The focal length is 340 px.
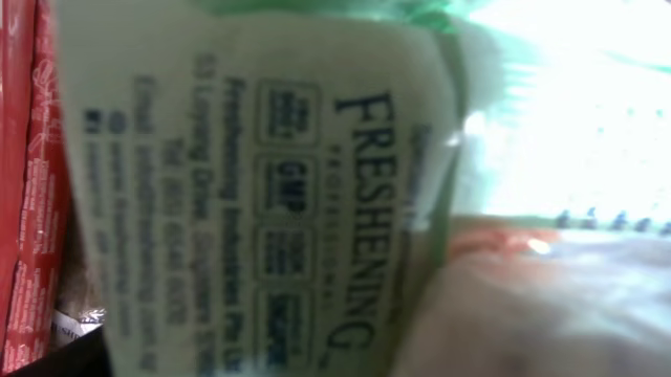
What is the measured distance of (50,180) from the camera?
0.265 feet

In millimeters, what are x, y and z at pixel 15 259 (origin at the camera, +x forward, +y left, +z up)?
(82, 78, -17)

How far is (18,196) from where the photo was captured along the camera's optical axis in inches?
3.18

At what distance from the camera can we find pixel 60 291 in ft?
0.30

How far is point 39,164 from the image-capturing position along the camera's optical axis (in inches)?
3.16

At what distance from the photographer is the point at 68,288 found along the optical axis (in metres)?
0.09

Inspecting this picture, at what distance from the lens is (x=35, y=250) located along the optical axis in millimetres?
83

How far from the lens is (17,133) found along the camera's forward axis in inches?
3.11

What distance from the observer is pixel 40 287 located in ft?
0.28

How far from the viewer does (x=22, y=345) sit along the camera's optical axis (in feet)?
0.28

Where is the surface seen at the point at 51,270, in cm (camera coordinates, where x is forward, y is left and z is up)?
(8.5, 7.2, -2.0)

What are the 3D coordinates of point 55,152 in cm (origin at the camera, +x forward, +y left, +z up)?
(8.0, 6.7, 0.9)
